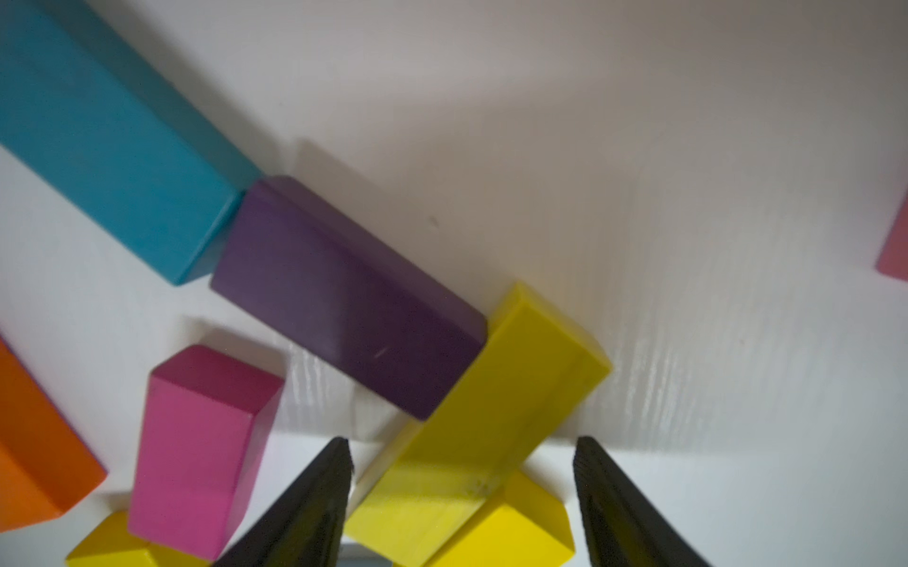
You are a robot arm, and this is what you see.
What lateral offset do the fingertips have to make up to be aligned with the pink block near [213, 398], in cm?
left by 6.5 cm

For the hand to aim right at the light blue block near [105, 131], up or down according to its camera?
up

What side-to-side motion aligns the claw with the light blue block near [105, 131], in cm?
left by 7.2 cm

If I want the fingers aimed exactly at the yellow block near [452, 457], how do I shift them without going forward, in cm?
left by 0.1 cm, up by 1.1 cm

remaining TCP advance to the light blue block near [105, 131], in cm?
0.7 cm

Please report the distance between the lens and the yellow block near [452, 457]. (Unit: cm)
8.5 cm

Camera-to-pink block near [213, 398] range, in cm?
8.5 cm

